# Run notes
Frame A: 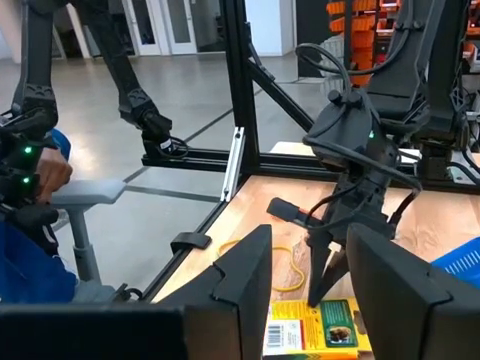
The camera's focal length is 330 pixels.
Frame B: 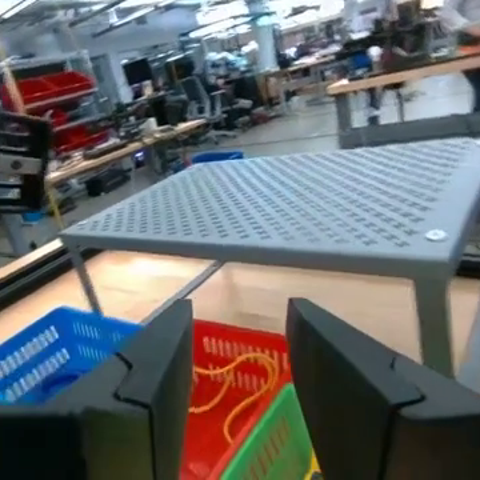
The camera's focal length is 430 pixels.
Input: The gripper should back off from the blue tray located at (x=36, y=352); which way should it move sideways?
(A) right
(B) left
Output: A
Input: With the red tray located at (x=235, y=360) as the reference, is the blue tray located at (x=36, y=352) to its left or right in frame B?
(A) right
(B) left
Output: B
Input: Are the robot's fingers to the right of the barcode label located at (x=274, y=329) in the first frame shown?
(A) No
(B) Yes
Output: B
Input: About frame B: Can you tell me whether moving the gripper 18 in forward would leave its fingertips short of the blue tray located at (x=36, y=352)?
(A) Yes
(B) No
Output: B
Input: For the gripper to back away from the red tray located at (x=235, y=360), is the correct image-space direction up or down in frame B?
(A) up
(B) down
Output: A
